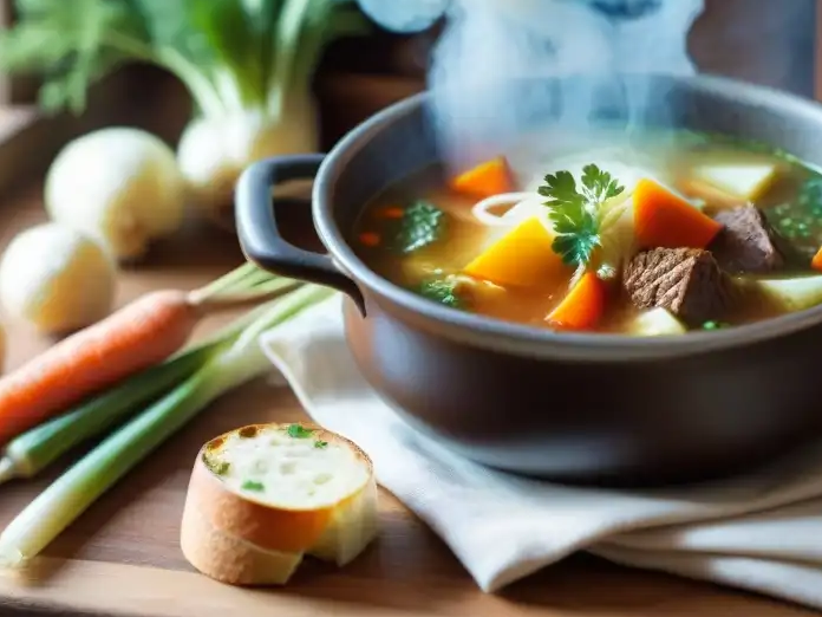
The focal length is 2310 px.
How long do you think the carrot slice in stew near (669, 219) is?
roughly 3.4 cm

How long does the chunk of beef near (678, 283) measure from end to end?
roughly 4.1 cm

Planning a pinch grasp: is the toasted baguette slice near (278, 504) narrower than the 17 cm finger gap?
yes

